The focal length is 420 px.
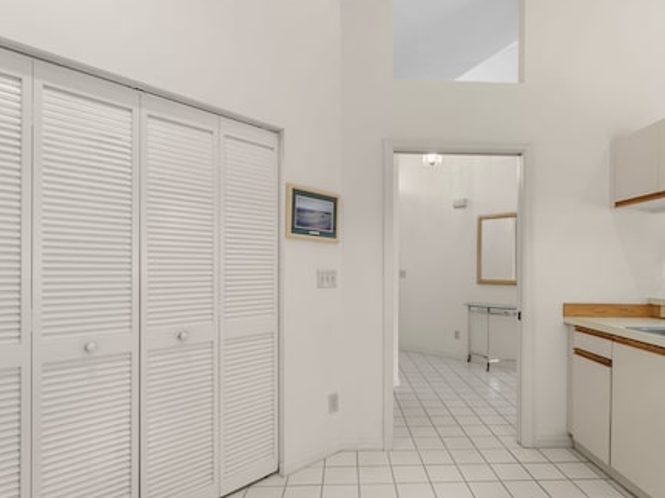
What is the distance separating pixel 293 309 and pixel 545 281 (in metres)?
1.73

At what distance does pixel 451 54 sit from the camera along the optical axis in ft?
12.8

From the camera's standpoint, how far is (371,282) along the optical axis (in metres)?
2.87

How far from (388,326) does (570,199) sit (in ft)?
5.08

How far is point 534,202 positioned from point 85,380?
276 centimetres

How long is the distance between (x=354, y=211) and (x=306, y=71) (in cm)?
93

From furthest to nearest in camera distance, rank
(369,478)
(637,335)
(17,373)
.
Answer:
(369,478) > (637,335) > (17,373)

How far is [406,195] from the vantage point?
251 inches

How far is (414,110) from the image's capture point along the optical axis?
289 cm

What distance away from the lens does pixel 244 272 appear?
7.81 feet

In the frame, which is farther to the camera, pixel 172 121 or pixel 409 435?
pixel 409 435

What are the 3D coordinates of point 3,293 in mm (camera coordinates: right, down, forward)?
(-1171, 165, 1629)

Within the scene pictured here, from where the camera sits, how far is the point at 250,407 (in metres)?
2.39

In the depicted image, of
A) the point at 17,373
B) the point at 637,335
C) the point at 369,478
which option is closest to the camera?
the point at 17,373

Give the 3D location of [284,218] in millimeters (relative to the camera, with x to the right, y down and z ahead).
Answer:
(-267, -178, 2528)

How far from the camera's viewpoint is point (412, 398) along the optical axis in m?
3.94

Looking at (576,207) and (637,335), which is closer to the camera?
(637,335)

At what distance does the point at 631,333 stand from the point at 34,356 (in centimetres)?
274

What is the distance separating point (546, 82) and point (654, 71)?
75 centimetres

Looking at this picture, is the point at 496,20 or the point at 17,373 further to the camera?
the point at 496,20

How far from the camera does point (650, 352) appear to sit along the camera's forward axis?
77.7 inches

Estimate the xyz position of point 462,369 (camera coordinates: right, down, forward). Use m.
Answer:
(1.62, 1.49, 5.05)

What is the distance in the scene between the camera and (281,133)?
8.41 feet
